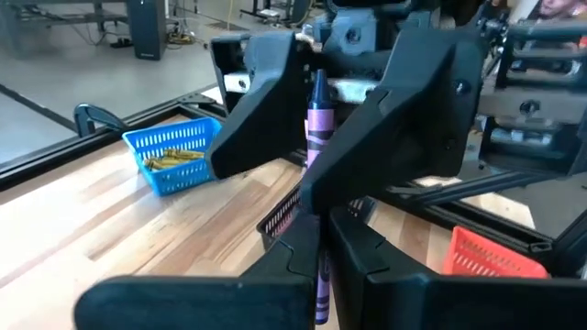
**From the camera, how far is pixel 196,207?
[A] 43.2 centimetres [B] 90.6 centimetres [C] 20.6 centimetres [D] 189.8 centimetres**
[A] 43.2 centimetres

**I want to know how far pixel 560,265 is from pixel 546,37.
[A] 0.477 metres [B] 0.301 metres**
[A] 0.477 metres

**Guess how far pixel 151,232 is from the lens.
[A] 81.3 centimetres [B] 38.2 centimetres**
[B] 38.2 centimetres

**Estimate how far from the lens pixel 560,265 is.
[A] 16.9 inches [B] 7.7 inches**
[A] 16.9 inches

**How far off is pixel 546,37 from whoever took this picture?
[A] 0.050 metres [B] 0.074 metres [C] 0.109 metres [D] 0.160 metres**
[C] 0.109 metres

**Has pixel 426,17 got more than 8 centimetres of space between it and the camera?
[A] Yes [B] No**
[A] Yes

